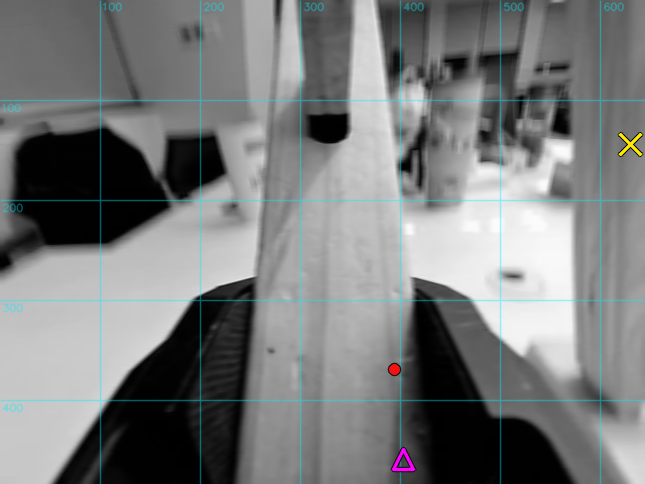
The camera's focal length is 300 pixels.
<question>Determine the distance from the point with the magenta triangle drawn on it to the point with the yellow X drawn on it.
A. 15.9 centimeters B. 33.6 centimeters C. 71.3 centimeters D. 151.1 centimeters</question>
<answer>A</answer>
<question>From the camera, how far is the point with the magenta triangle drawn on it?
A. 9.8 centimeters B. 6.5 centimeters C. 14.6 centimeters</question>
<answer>B</answer>
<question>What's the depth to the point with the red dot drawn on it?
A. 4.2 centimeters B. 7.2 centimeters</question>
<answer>B</answer>
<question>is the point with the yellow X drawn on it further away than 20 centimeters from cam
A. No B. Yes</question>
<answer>A</answer>
